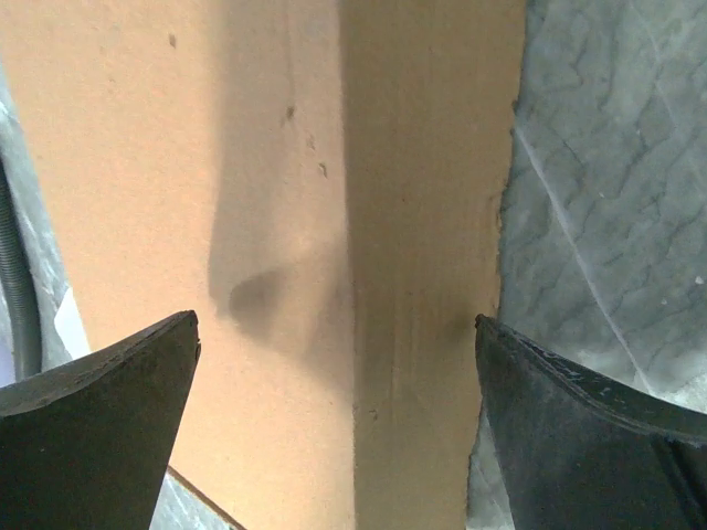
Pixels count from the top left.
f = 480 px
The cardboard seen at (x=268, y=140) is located 61 millimetres from the end effector's fingertips.
